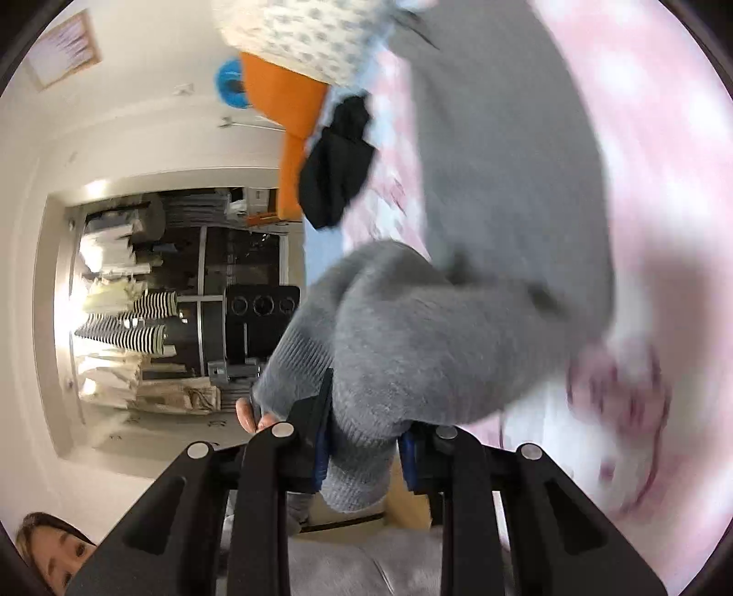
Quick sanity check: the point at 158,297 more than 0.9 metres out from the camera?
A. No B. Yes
B. Yes
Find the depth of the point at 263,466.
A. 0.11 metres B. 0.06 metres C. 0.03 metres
B. 0.06 metres
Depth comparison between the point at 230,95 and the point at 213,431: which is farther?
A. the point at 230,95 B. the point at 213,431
B. the point at 213,431
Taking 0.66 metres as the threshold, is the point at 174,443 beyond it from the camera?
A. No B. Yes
B. Yes
